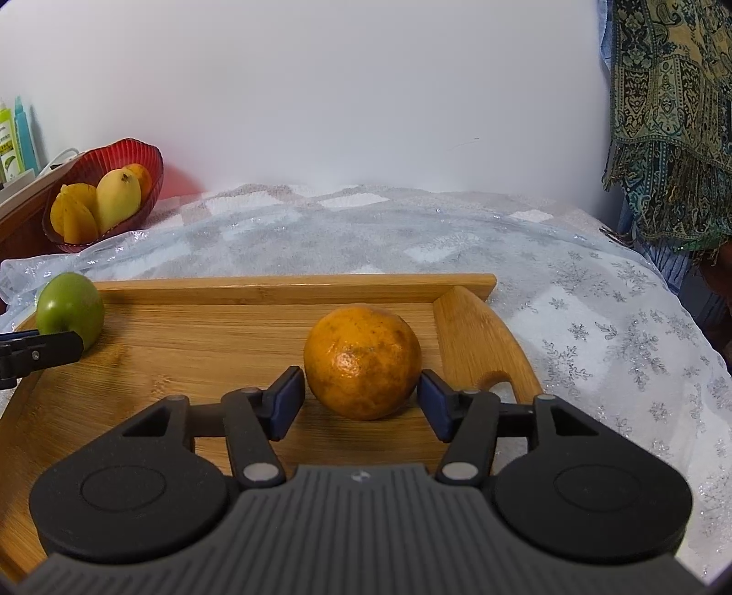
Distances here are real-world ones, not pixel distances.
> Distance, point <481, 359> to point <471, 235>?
19.8 centimeters
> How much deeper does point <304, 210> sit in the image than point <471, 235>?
6.6 centimeters
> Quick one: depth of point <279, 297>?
22.6 centimeters
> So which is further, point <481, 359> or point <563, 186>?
point <563, 186>
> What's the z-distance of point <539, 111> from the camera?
42.1 centimeters
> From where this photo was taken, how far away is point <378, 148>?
48.8 centimeters
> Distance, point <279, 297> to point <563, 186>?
51.2 centimeters
